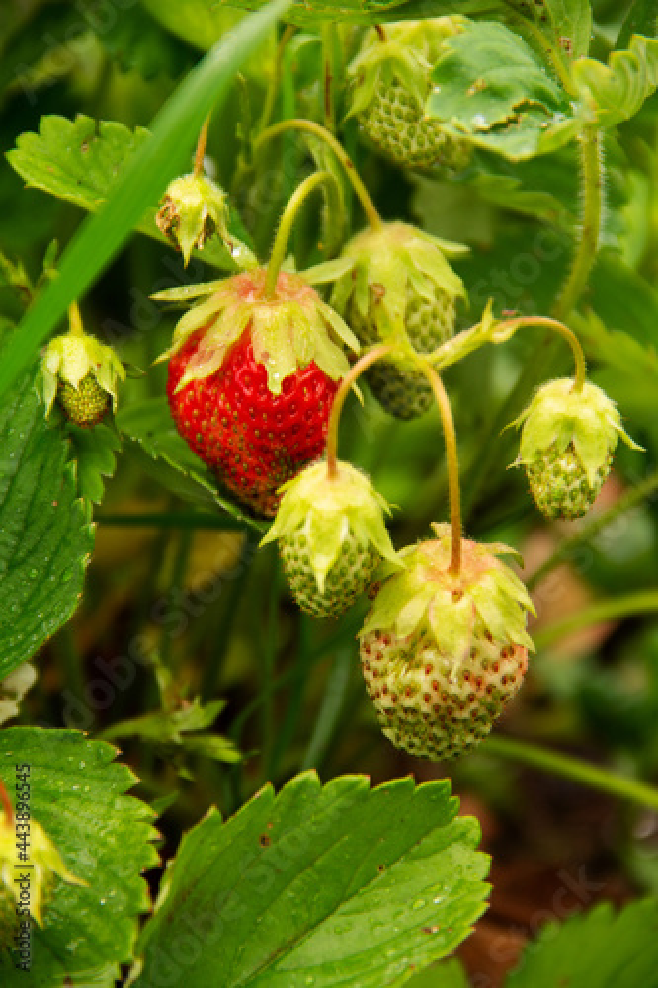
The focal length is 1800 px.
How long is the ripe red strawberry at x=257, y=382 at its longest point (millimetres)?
Probably 29 mm.
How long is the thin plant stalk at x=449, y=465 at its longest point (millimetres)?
Probably 24 mm.
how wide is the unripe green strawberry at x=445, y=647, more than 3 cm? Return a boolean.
False
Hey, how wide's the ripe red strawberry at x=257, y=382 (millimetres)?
The ripe red strawberry at x=257, y=382: about 21 mm.
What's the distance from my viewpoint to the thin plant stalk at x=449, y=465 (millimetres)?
207 mm from the camera.
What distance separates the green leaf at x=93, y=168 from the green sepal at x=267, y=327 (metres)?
I'd say 0.035 m.
